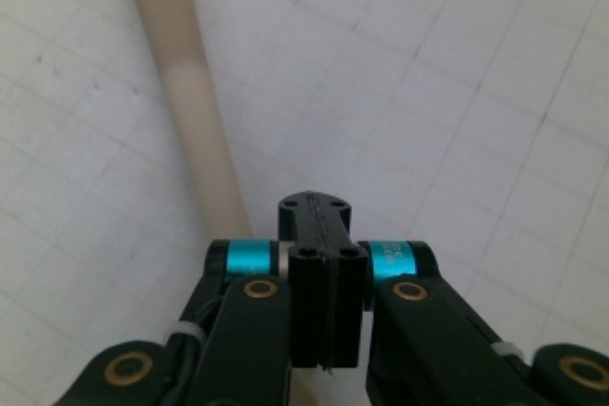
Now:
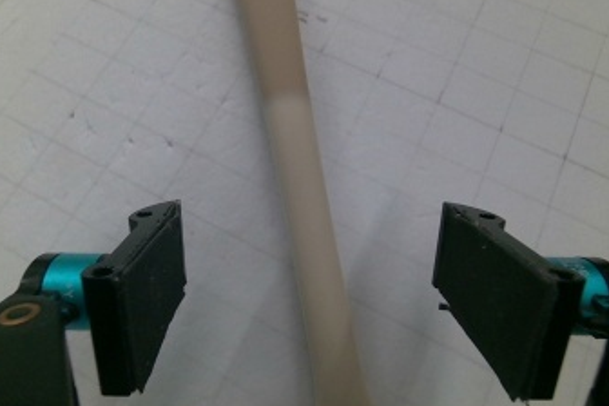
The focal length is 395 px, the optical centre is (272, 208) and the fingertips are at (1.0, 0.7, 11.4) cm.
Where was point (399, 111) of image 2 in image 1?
[373, 65]
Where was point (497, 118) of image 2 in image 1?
[475, 76]
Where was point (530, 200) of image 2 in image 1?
[502, 160]
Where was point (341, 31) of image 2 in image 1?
out of view
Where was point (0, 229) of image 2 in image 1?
out of view
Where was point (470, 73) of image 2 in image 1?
[451, 28]
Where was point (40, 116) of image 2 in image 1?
[7, 60]
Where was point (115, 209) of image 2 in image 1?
[76, 154]
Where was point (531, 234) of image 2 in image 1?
[501, 195]
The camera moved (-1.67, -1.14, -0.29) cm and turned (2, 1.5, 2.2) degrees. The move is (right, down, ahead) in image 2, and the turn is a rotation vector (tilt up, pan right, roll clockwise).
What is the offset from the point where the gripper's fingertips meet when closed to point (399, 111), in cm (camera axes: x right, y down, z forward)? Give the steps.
Same point in image 1: (373, 65)
Lens distortion: small
Corrected for the turn = (373, 65) rotated by (-2, -1.5, -2.2) degrees = (356, 78)
Parallax in x = 356 - 399 = -43 px
Pixels from centre = 356 - 272 = 84 px
Depth = (focal length · move right - pixels from centre · move ahead) / parallax = (395 · (-1.67) - 84 · (-0.29)) / (-43) = (-659.65 - (-24.36)) / (-43) = -635.29 / (-43) = 14.8 cm
Right of the camera = (x - centre x) · depth / focal length = (399 - 272) · 14.8 / 395 = 4.8 cm
Down from the camera = (y - centre y) · depth / focal length = (111 - 208) · 14.8 / 395 = -3.6 cm
From the fingertips = (right, down, depth) - fingertips = (4.8, -3.6, 14.8) - (1.0, 0.7, 11.4) = (3.8, -4.3, 3.4) cm
Between the fingers? no
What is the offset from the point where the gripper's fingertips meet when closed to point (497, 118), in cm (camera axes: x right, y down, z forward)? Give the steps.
Same point in image 1: (475, 76)
Lens distortion: small
Corrected for the turn = (475, 76) rotated by (-2, -1.5, -2.2) degrees = (455, 85)
Parallax in x = 455 - 497 = -42 px
Pixels from centre = 455 - 272 = 183 px
Depth = (focal length · move right - pixels from centre · move ahead) / parallax = (395 · (-1.67) - 183 · (-0.29)) / (-42) = (-659.65 - (-53.07)) / (-42) = -606.58 / (-42) = 14.4 cm
Right of the camera = (x - centre x) · depth / focal length = (497 - 272) · 14.4 / 395 = 8.2 cm
Down from the camera = (y - centre y) · depth / focal length = (118 - 208) · 14.4 / 395 = -3.3 cm
From the fingertips = (right, down, depth) - fingertips = (8.2, -3.3, 14.4) - (1.0, 0.7, 11.4) = (7.2, -4.0, 3.0) cm
Between the fingers? no
